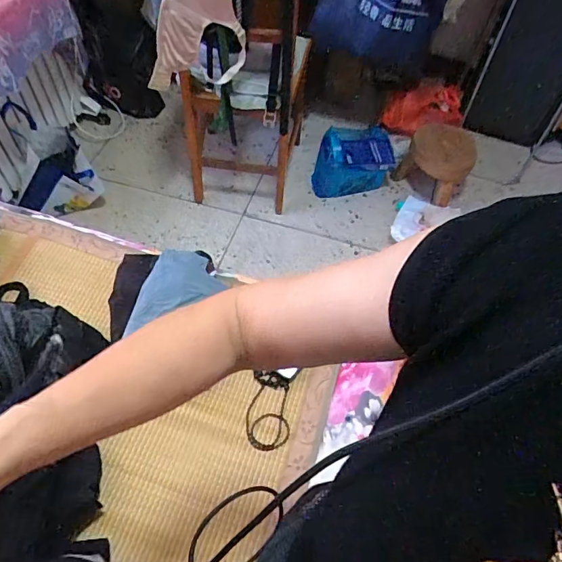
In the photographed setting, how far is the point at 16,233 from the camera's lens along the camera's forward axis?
1091 mm

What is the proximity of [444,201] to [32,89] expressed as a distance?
5.199ft

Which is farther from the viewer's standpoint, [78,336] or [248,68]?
[248,68]

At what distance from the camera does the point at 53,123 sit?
1794 mm

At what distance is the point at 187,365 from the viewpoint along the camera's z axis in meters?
0.358

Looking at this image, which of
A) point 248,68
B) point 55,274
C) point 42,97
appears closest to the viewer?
point 55,274

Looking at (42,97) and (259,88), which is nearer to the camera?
(259,88)

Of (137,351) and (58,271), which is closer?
(137,351)

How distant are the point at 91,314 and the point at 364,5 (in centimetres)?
130.2

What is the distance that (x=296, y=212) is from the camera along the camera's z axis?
6.152 feet

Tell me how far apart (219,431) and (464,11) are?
1.668m

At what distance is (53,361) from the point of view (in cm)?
85.8

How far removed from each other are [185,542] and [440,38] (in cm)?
186.0

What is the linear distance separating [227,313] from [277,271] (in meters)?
1.353

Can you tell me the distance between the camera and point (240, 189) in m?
1.924

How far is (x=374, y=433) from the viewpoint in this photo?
1.168 ft

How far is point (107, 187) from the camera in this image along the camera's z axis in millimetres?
1854

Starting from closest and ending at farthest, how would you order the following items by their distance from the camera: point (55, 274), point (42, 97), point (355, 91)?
point (55, 274) < point (42, 97) < point (355, 91)

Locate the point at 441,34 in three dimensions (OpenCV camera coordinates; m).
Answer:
(0.592, -0.910, 1.744)

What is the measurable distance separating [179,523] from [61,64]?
1828 millimetres

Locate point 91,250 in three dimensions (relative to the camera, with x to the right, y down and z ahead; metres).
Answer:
(-0.438, -0.071, 1.089)

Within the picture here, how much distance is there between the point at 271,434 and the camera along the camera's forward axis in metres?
0.899

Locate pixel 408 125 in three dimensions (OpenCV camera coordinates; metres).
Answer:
(0.515, -0.627, 1.904)
